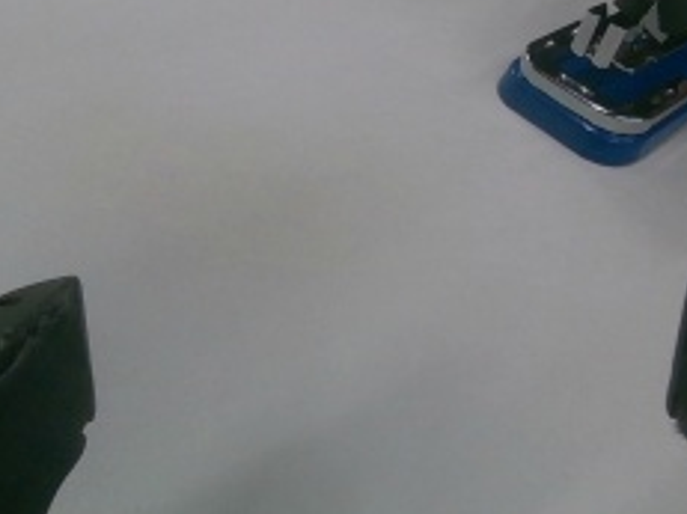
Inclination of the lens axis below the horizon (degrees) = 50
